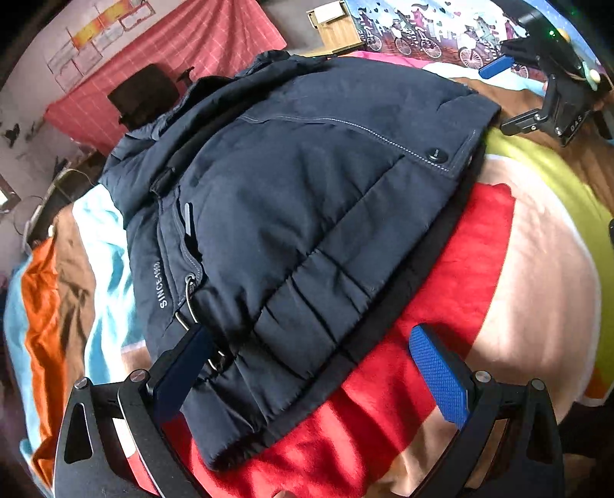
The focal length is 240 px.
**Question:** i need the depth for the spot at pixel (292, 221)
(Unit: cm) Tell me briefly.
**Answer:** 12.0 cm or so.

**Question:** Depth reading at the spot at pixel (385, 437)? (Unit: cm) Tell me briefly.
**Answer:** The spot at pixel (385, 437) sits about 7.9 cm away.

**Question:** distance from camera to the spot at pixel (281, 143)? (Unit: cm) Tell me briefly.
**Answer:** The camera is 15.9 cm from the spot at pixel (281, 143).

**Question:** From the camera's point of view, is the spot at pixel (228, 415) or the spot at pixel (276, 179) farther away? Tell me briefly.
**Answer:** Probably the spot at pixel (276, 179).

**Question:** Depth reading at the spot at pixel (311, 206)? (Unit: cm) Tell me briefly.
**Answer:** Roughly 12.2 cm from the viewpoint.

